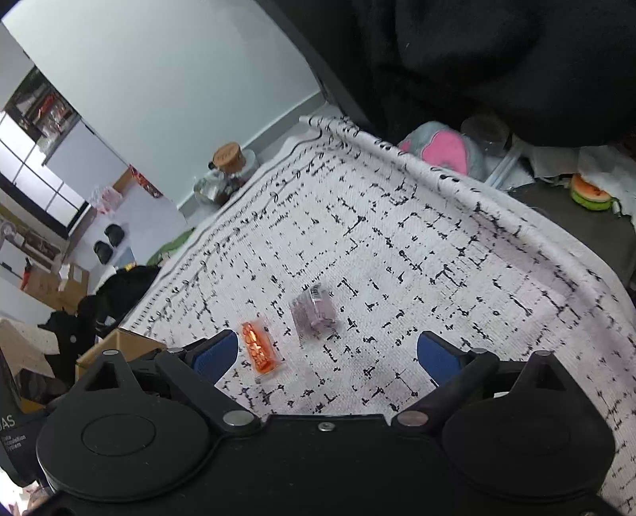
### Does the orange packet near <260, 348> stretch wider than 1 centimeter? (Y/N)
Y

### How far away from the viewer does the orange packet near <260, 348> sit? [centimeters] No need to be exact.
Approx. 28 centimeters

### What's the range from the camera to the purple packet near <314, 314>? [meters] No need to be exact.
Approx. 0.27 meters

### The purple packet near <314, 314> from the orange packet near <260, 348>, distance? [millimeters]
Approx. 69 millimeters

